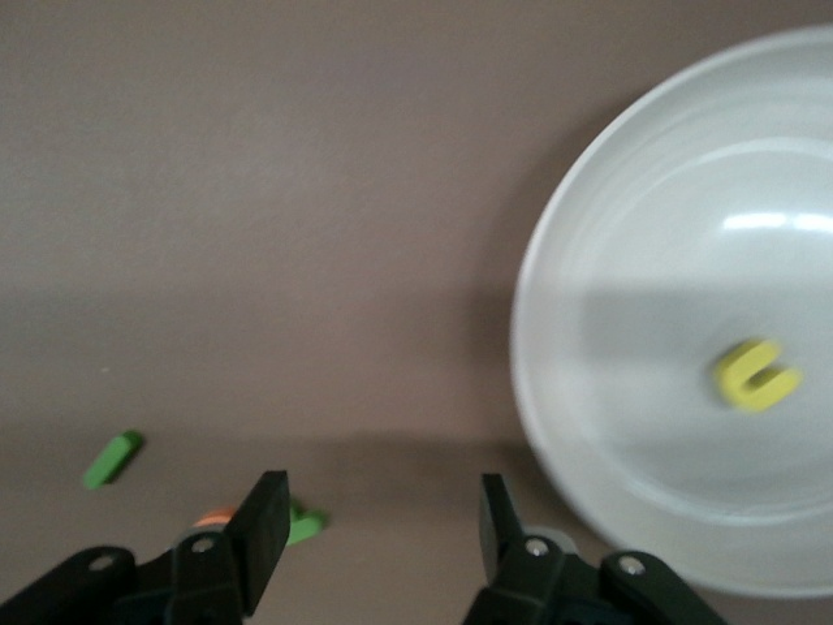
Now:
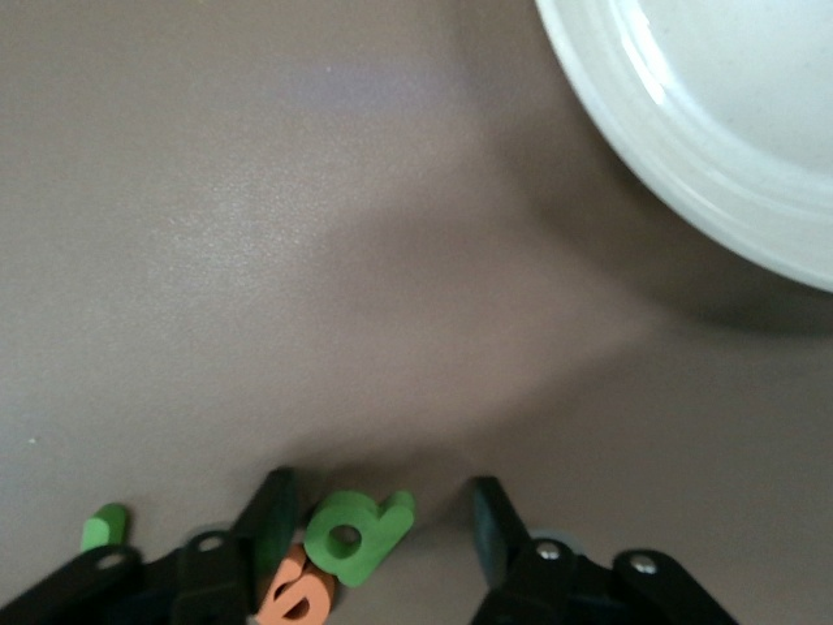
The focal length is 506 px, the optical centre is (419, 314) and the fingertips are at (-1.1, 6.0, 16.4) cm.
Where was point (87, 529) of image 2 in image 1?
[113, 444]
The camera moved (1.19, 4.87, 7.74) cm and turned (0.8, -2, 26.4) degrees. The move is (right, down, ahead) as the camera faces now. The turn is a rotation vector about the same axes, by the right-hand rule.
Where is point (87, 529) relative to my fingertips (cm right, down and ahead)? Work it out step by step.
Match in image 1: (113, 444)
Lens distortion: small
Without the rotation = (113, 444) rotated by (-0.8, 2, -26.4) degrees = (224, 566)
Shift in x = 224 − 87 = 137 px
Pixels from centre = 224 − 419 = -195 px
Depth = (focal length × move right − pixels from centre × move ahead) ÷ shift = (506 × 1.19 − (-195) × 7.74) ÷ 137 = (602.14 − (-1509.3)) ÷ 137 = 2111.44 ÷ 137 = 15.4 cm
Right of the camera ≈ -10.3 cm
Down from the camera ≈ 6.6 cm
From the fingertips = (right, down, depth) − fingertips = (-10.3, 6.6, 15.4) − (-1.1, 6.0, 16.4) = (-9.2, 0.6, -1.0) cm
Would closing now pinch that exact spot? no
